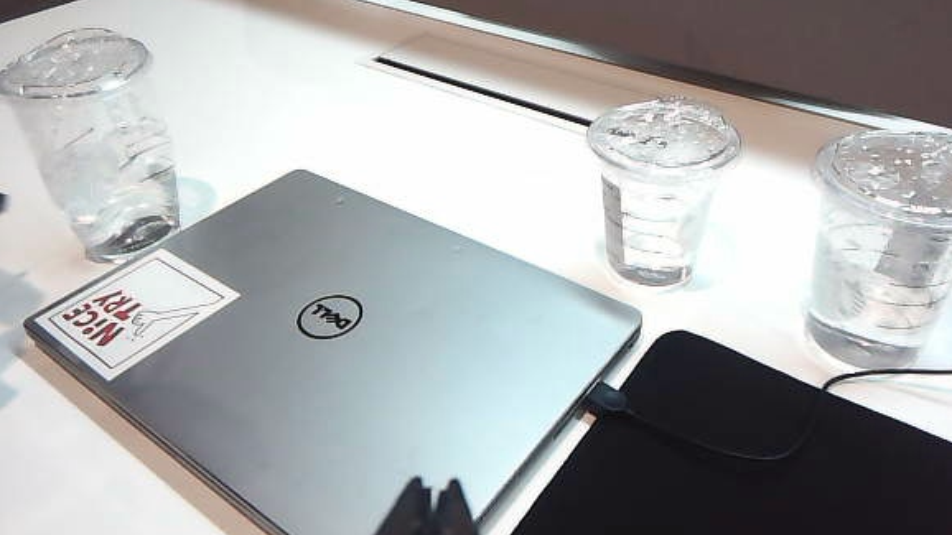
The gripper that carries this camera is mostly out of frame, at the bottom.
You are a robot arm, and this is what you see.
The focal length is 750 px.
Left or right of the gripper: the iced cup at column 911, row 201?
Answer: Right, as far as I can tell.
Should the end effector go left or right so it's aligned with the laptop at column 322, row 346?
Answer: Left!
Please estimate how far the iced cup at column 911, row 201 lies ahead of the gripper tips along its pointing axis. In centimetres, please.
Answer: Still 27.1 cm.
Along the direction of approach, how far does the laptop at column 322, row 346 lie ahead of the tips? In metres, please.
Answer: It's 0.277 m.
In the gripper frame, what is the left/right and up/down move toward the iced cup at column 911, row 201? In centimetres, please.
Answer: Go 20.7 cm right and 10.9 cm down.
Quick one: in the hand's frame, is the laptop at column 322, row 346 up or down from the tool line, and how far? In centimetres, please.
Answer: Shift 21.6 cm down.
